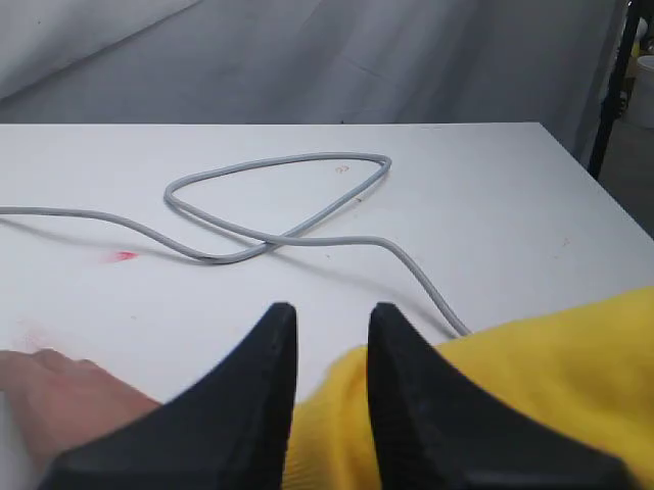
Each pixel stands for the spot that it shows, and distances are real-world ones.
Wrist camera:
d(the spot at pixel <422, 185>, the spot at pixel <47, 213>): 36.5 centimeters
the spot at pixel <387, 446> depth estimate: 9.3 centimeters
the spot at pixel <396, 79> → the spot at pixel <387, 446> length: 87.8 centimeters
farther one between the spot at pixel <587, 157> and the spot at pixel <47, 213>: the spot at pixel <587, 157>
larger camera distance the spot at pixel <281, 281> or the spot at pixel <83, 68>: the spot at pixel <83, 68>
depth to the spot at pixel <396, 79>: 91.0 centimeters
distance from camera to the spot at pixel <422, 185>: 53.5 centimeters
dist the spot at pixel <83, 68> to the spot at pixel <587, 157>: 97.1 centimeters
